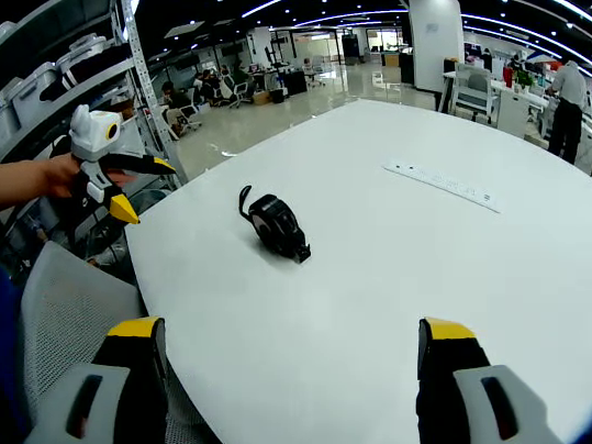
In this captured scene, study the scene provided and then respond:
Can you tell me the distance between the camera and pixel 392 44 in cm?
445.5

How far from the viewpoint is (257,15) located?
4582 mm

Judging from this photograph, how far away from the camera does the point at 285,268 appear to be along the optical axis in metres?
0.355

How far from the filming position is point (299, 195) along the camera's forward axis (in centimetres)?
49.5

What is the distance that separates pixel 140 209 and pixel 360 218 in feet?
4.316

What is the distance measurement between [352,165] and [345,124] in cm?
31.6

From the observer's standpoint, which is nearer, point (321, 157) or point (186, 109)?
point (321, 157)

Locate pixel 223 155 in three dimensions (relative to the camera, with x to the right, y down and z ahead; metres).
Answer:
(-0.935, -0.857, 2.832)

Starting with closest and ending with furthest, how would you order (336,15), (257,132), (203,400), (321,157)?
1. (203,400)
2. (321,157)
3. (257,132)
4. (336,15)

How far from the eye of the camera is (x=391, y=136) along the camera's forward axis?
2.144 feet

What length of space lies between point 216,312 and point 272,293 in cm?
8.8

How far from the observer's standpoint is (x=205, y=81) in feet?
15.846

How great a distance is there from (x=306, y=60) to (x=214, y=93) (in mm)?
2548

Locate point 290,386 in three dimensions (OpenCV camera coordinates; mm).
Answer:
(-4, 189, 220)

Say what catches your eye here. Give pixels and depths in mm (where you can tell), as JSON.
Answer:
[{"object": "tape measure", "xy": [279, 223], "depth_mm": 340}, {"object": "grey mesh chair seat", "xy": [69, 317]}]

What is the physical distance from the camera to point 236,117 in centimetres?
420.3

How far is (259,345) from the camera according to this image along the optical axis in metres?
0.266

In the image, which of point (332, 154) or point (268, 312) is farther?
point (332, 154)
